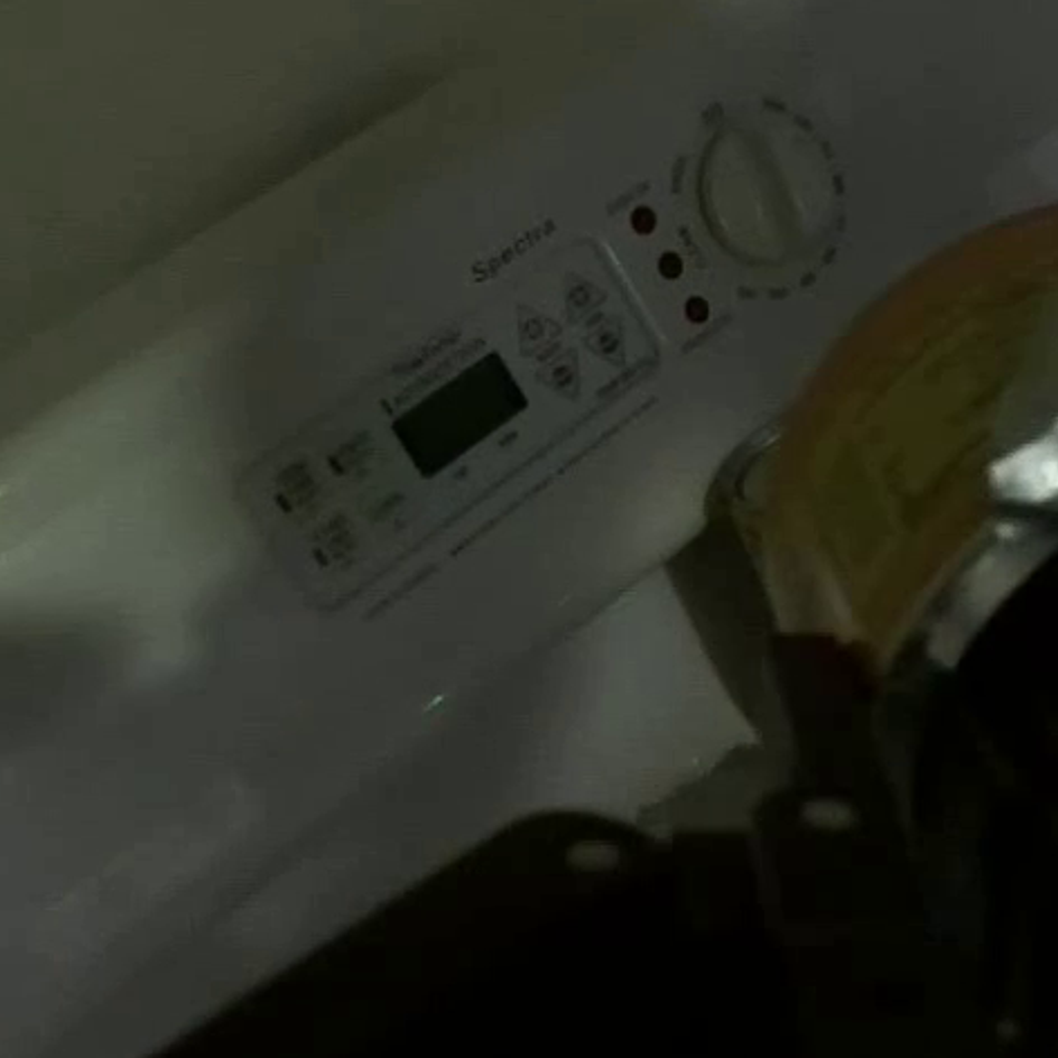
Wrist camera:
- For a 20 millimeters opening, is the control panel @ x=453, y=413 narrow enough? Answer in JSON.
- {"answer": false}
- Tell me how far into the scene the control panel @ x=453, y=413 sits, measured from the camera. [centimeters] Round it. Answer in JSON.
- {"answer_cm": 53}
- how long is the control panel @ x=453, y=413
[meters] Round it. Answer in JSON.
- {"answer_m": 0.15}
